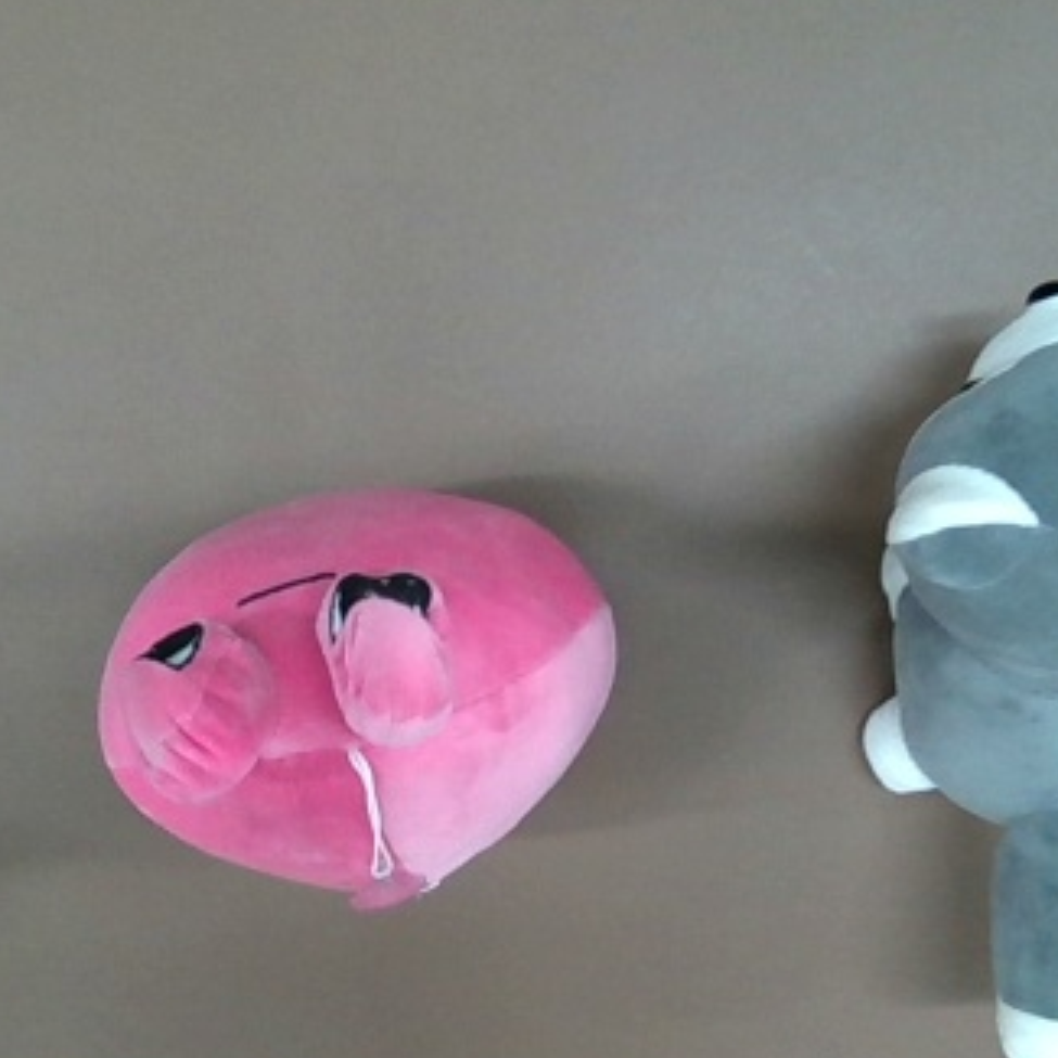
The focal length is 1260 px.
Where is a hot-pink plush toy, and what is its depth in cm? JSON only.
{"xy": [359, 678], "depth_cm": 35.1}
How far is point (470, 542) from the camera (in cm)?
42.8
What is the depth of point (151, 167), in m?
0.51
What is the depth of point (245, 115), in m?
0.50
